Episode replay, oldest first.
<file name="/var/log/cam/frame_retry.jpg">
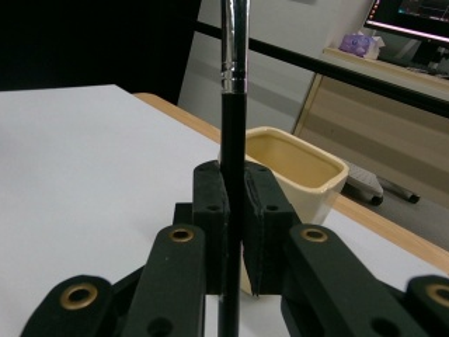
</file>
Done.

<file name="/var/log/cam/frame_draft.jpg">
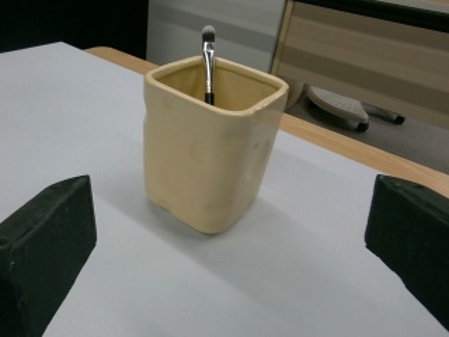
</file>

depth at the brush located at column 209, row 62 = 24 centimetres
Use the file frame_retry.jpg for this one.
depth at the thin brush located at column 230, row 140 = 8 centimetres
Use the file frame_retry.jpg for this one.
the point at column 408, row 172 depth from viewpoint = 129 centimetres
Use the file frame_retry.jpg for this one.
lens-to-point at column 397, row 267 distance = 33 centimetres
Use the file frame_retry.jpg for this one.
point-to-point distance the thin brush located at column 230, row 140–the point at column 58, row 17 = 133 centimetres
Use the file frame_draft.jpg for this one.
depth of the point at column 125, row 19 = 139 centimetres
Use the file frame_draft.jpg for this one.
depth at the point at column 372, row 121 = 194 centimetres
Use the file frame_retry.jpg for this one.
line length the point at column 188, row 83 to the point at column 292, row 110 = 68 centimetres
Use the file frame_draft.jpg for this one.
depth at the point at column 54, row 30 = 118 centimetres
